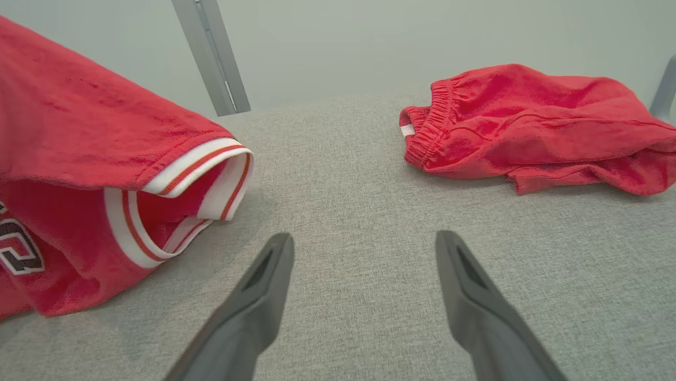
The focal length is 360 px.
What's the camera's distance to the spot at (253,175)?
A. 22.2 in B. 12.1 in C. 40.4 in
B
The spot at (78,208) nearer to the lens than the spot at (489,341)?
A. Yes B. No
B
Pick the farther one: the spot at (672,37) or the spot at (534,155).
A. the spot at (534,155) B. the spot at (672,37)
B
Depth of the spot at (224,378) from the viewer?
A. 2.6 in B. 1.4 in
A
What's the camera depth reading for the spot at (431,312)?
A. 7.6 in B. 15.3 in C. 3.7 in
A
